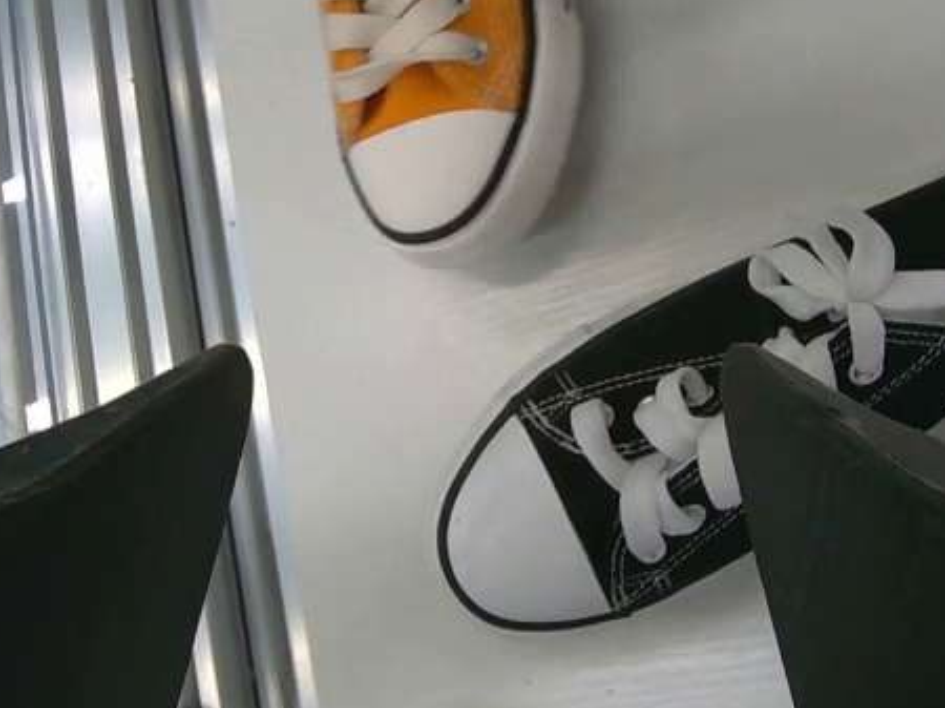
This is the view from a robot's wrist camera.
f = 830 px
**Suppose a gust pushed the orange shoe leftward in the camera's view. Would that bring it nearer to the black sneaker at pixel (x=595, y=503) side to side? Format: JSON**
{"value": "no"}

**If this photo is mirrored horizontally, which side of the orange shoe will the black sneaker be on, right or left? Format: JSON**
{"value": "left"}

